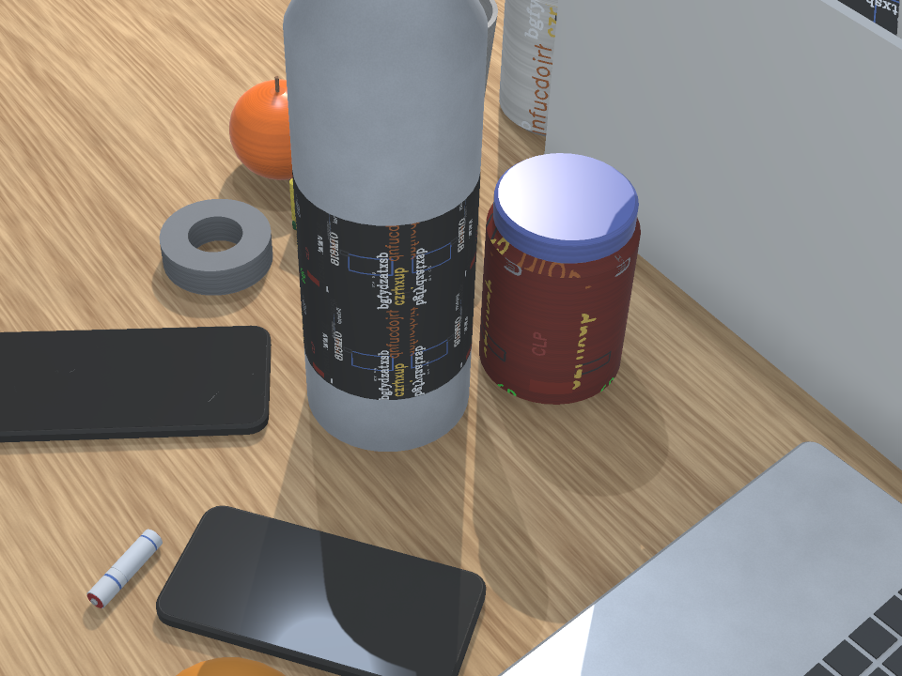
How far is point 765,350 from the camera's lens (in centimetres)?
80.1

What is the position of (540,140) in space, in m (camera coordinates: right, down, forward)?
(0.059, -0.130, 0.941)

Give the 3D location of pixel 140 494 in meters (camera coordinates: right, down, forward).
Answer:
(-0.157, 0.079, 0.724)

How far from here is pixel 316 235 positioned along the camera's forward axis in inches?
25.98

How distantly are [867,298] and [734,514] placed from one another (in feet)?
0.42

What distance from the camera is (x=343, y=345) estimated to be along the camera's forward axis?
0.70 meters

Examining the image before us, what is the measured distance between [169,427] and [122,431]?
0.02 metres

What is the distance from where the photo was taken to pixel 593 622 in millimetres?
662

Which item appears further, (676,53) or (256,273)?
(256,273)

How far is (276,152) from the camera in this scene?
867 mm

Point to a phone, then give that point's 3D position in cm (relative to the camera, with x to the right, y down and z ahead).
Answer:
[320,598], at (-6.1, 12.2, 67.2)

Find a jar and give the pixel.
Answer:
(557, 277)

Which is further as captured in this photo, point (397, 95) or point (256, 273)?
point (256, 273)

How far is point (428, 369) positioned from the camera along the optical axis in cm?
71.2

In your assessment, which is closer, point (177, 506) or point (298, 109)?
point (298, 109)

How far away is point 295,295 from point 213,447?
0.399ft

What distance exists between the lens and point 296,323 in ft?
2.67

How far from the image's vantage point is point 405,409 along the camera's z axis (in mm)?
726

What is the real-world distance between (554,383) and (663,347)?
0.09 m
